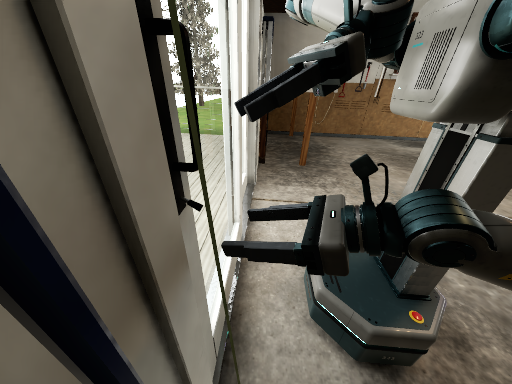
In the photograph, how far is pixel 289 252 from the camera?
9.49 inches

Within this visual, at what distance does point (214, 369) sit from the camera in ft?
2.500

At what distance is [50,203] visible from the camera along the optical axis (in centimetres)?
11.8

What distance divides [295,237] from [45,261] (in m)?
1.538

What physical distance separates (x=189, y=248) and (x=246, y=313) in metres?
0.769

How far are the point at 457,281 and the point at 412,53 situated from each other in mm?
1408

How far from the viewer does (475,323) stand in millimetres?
981

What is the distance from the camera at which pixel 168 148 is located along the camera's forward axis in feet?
0.967

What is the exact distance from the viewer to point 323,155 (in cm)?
334.4

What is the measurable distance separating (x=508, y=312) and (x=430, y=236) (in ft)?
5.203

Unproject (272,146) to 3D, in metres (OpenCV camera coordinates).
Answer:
(0.323, -0.891, 3.740)

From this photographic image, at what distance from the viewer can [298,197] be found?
204.4 cm

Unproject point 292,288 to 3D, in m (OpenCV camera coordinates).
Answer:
(0.214, 0.566, 1.119)

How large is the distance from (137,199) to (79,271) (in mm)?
65

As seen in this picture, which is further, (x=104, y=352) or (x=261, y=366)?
(x=261, y=366)

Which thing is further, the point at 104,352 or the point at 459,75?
the point at 459,75

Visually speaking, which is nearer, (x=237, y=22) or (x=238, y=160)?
(x=237, y=22)

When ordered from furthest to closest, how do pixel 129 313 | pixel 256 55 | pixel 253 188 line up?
pixel 253 188 > pixel 256 55 > pixel 129 313

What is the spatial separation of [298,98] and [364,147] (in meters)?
1.797

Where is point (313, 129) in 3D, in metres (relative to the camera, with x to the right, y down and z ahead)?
(1.396, -1.518, 4.636)

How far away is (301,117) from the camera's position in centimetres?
452.5

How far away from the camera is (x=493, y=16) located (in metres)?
0.357

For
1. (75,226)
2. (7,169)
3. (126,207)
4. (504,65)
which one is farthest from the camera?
(504,65)
